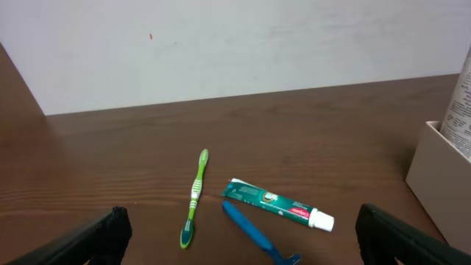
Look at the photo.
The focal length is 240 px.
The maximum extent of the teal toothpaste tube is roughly 14 cm.
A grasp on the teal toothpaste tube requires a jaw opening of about 2 cm.
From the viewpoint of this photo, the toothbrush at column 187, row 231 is 27 cm away.
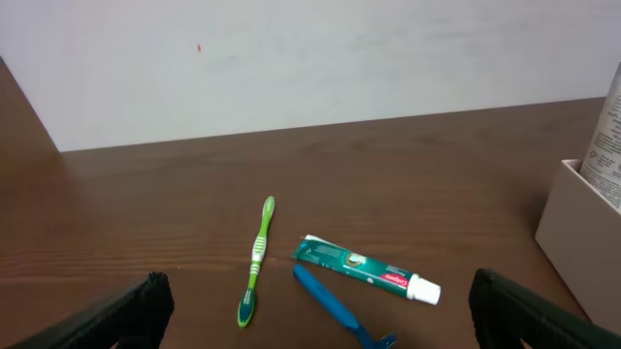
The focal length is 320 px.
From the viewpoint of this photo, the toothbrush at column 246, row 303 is 28 cm away.
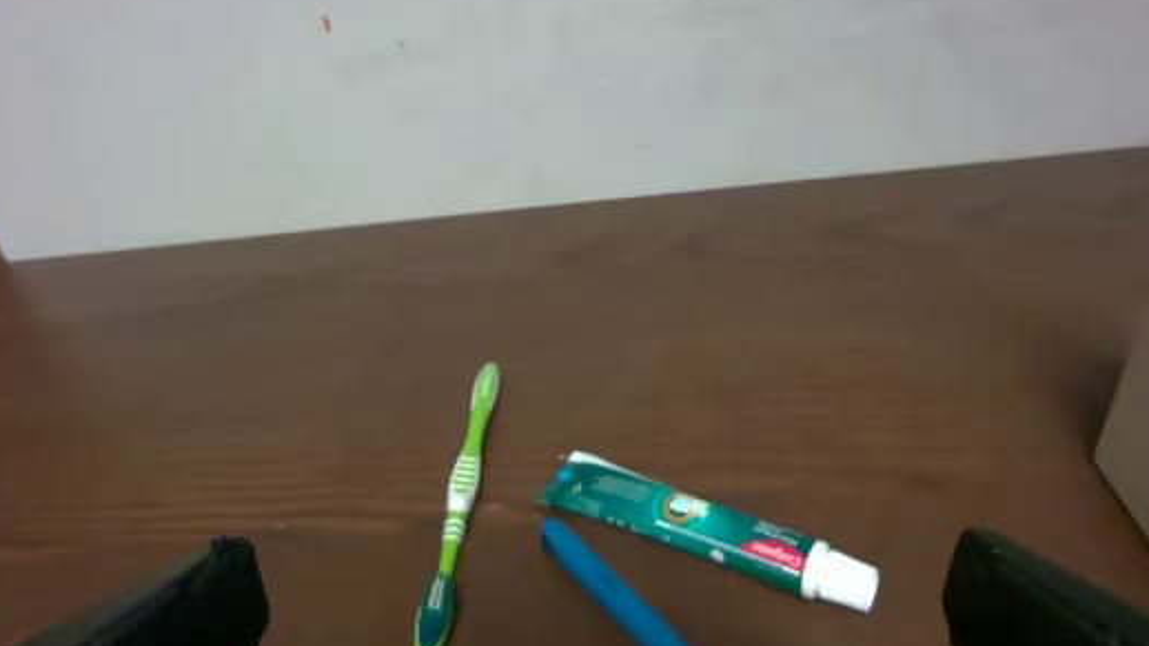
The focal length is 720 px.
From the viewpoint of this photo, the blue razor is 27 cm away.
